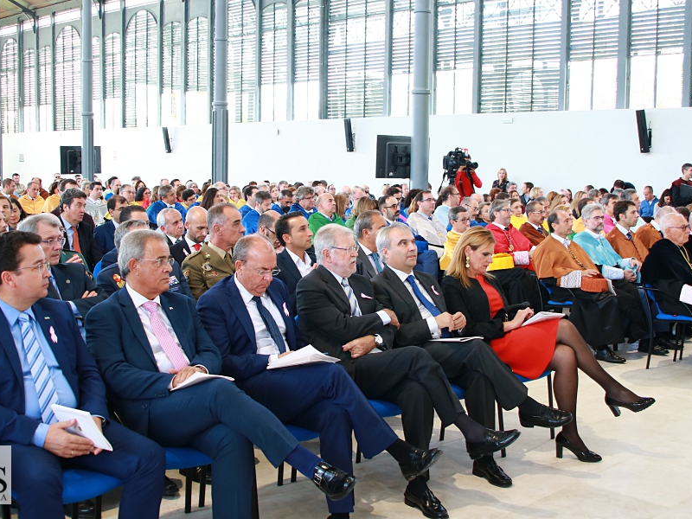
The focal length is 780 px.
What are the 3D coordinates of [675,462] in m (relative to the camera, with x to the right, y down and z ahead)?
(1.69, 1.04, 3.98)

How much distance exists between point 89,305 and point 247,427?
1.42 m

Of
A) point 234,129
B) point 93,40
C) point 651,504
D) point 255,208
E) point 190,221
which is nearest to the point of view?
point 651,504

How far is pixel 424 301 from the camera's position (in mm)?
4181

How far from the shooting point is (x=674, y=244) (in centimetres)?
592

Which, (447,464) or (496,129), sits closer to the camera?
(447,464)

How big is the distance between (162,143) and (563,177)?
1239 cm

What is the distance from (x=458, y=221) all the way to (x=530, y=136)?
894cm

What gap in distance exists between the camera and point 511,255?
270 inches

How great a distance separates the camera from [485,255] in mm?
4228

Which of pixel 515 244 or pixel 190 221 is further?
pixel 515 244

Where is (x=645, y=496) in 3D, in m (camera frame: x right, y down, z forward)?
(1.36, 1.08, 3.53)

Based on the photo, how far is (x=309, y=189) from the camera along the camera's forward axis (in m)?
8.87

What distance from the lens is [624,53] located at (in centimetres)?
1418

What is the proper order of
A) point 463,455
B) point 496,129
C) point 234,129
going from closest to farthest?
point 463,455
point 496,129
point 234,129

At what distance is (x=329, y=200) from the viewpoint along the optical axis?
799 cm

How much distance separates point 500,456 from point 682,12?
1200 centimetres

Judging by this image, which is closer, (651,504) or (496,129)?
(651,504)

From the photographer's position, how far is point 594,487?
3651mm

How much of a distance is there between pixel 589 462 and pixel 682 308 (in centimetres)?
233

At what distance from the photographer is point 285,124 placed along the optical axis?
1929 cm

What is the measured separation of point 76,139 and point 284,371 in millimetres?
23922

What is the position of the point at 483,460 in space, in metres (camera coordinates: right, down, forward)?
(0.67, 0.97, 3.76)
